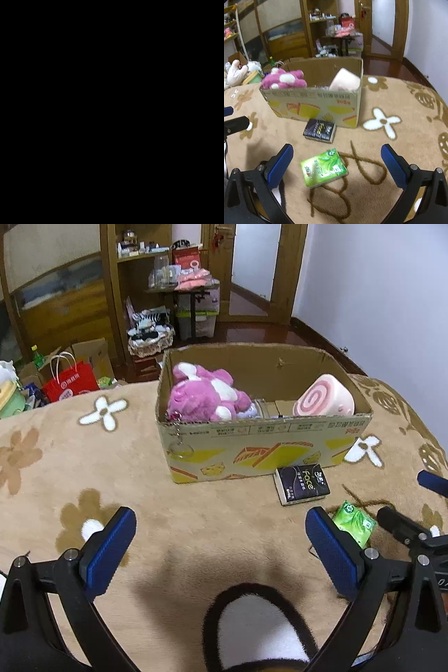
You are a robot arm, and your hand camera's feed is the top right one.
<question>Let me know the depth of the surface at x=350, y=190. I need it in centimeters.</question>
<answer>15.4 centimeters.</answer>
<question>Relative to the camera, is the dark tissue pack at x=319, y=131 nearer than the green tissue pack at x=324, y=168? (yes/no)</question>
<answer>No.</answer>
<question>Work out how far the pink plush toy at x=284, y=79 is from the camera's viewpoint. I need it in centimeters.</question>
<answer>22.7 centimeters.</answer>
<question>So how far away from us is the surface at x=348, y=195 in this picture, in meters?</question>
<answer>0.148 meters.</answer>
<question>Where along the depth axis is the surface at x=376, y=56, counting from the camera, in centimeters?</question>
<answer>165.8 centimeters.</answer>
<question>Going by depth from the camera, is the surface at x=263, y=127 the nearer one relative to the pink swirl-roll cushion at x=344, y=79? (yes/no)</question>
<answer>No.</answer>
